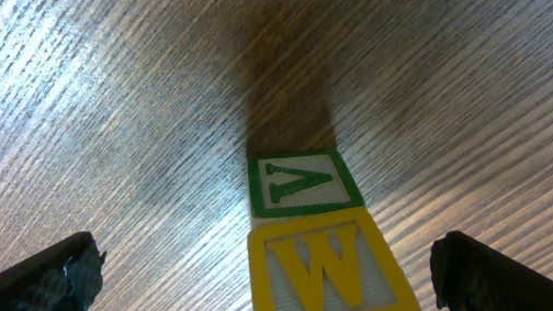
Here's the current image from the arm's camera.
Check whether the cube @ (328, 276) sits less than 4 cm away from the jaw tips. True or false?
True

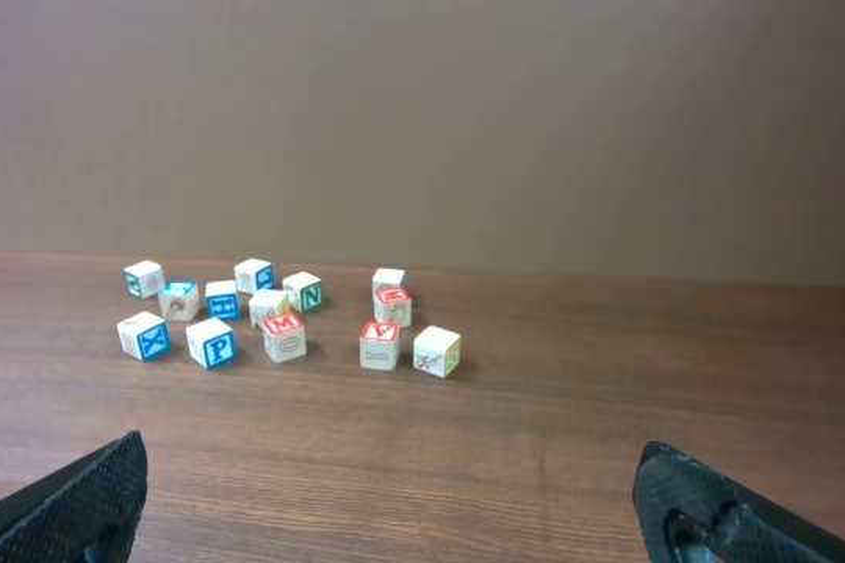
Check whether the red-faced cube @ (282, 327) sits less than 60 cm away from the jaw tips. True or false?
True

